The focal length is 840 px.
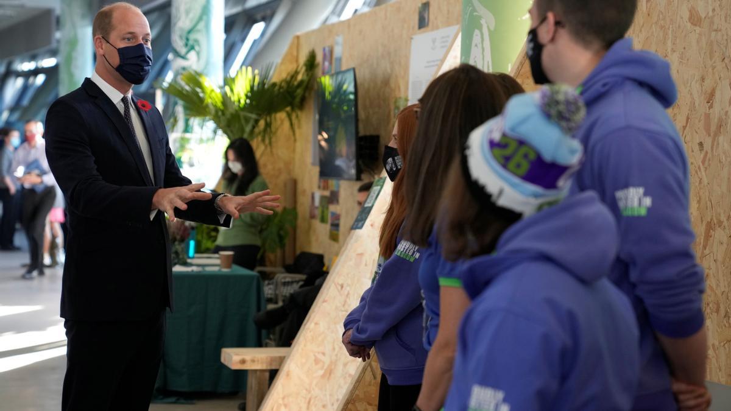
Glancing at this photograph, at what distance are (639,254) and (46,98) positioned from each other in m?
25.0

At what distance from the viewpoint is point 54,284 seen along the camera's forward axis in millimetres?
9602

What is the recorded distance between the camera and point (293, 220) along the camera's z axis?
7719 mm

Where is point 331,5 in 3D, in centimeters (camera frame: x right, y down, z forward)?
(-47, -271, 1142)

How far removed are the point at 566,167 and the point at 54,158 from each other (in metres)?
1.75

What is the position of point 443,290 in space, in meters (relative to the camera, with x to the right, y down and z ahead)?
(0.14, 0.15, 1.50)

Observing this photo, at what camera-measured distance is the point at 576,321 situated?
3.46 feet

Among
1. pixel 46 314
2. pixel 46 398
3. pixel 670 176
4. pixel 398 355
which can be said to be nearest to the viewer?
pixel 670 176

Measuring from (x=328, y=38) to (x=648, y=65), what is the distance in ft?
21.3

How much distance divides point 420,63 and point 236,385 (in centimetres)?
244

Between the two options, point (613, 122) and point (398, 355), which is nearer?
point (613, 122)

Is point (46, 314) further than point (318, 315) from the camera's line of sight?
Yes

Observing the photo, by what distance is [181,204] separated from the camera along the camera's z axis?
7.27ft

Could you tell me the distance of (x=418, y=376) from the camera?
2252 millimetres

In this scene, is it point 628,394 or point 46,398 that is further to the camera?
point 46,398

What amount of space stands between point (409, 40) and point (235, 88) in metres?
2.31

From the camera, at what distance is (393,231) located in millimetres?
2258

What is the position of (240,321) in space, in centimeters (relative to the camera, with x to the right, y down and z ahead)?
(-78, 73, 528)

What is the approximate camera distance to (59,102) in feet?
8.05

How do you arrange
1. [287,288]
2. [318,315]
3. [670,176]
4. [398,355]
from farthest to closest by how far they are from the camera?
[287,288], [318,315], [398,355], [670,176]

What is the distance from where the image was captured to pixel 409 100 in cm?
585

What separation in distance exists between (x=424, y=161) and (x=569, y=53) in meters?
0.33

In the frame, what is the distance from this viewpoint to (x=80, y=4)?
14.2 metres
